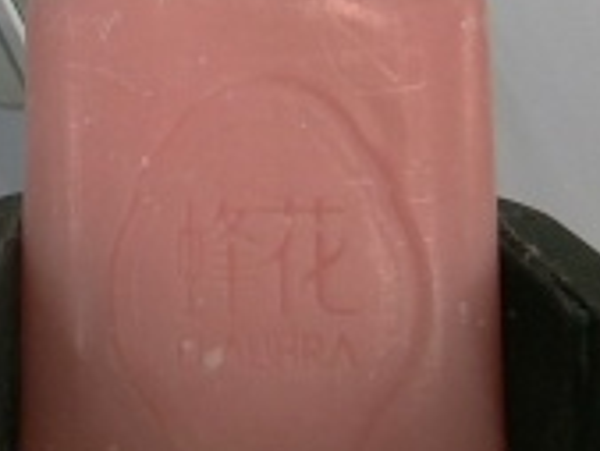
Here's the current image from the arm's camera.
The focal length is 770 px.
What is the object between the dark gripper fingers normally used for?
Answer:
Washing hands or the body
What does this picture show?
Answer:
A close-up of a pink bar of soap stamped with Chinese characters and Latin letters inside an outlined emblem, with dark gripper fingers on either side.
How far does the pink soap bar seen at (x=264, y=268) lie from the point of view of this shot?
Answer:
75mm
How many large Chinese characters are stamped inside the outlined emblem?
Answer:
There are two large Chinese characters.
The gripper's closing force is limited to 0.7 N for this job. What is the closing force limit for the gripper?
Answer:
0.7 N
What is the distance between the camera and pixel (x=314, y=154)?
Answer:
77mm
